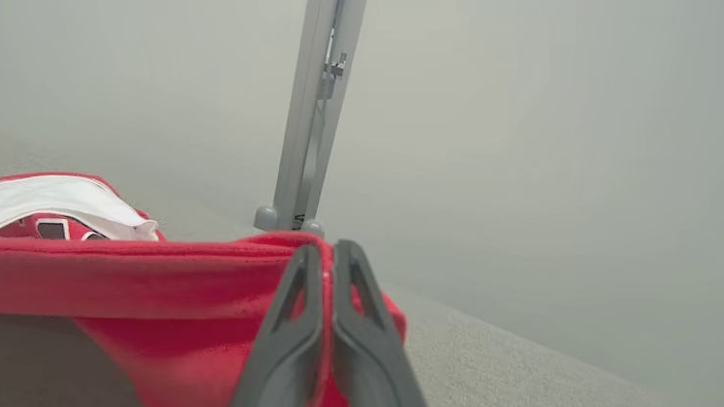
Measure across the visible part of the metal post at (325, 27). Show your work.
Real size: about 7.3 cm
Opposite edges: (305, 23), (359, 34)
Size in pixels = sqrt((359 - 305)^2 + (34 - 23)^2) = 55 px
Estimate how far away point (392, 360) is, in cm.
7.1
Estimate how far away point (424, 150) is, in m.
0.639
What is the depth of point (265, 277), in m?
0.129
